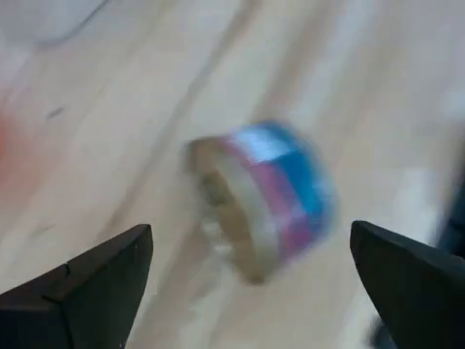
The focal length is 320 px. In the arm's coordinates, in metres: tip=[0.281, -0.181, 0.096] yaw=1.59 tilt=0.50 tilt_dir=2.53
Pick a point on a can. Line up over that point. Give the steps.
Can: at (267, 207)
Spot straight below the gripper: (189, 215)
Offset right in the image ≈ 0.017 m
Offset up in the image ≈ 0.008 m
Image right, in the arm's axes = (cos(yaw), sin(yaw)) = (cos(1.59), sin(1.59)) = (-0.019, 1.000)
Image up, in the arm's axes = (-sin(yaw), cos(yaw)) = (-1.000, -0.019)
Move = offset right · image right + offset up · image up = 0.017 · (-0.019, 1.000) + 0.008 · (-1.000, -0.019) = (-0.008, 0.017) m
New position = tip + move = (0.281, -0.181) + (-0.008, 0.017) = (0.273, -0.164) m
Length of the move = √((-0.008)² + 0.017²) = 0.019 m
Lined up before moving (within 0.02 m)? 0.019 < 0.02, so yes
